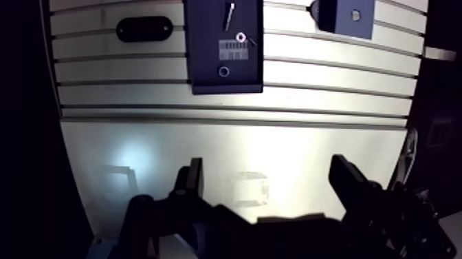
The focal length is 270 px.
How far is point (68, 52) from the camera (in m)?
0.443
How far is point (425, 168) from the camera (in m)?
1.783
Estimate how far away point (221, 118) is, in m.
0.514
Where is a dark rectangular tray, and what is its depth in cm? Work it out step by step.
Position in the image: (205, 68)
Opposite edges: (186, 47), (262, 46)
Size in the image = √((262 - 186)² + (47 - 46)²) = 76 px
Physical size ≈ 13.1 cm
Depth = focal length × physical size / size in the image = 270 × 13.1 / 76 = 46.5 cm
